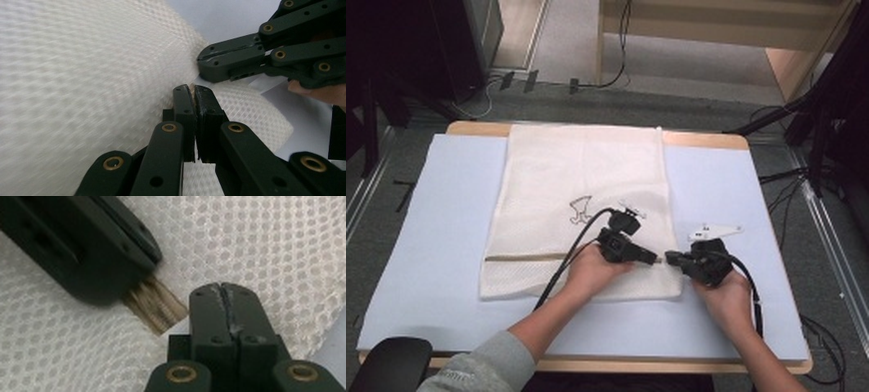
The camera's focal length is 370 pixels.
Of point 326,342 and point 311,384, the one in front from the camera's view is point 311,384.
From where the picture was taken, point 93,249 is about 105 millimeters away.
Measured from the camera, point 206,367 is 70 millimeters away.
